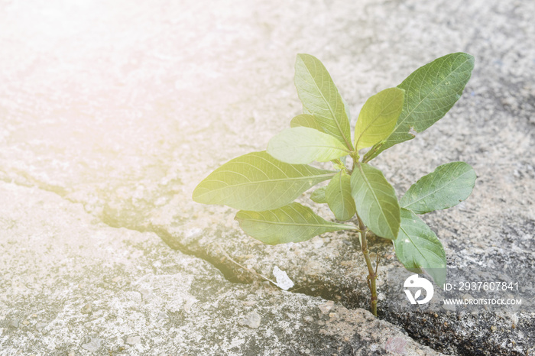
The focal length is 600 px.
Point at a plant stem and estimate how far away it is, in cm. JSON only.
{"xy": [369, 266], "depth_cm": 33.5}
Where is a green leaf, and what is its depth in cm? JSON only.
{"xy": [257, 183], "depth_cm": 31.9}
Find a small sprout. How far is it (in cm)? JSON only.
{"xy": [355, 183], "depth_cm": 30.5}
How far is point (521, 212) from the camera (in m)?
0.413
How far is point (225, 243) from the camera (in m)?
0.402
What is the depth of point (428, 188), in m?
0.344
